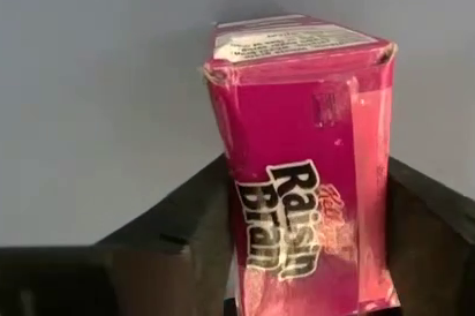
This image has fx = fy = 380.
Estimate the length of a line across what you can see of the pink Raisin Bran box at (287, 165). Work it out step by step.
True size ≈ 3.5 cm
Edges: (230, 166), (386, 164)
Apparent size = √((386 - 230)² + (166 - 164)²) = 156 px
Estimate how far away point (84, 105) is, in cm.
20.4
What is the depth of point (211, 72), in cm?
7.5
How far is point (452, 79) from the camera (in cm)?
22.6
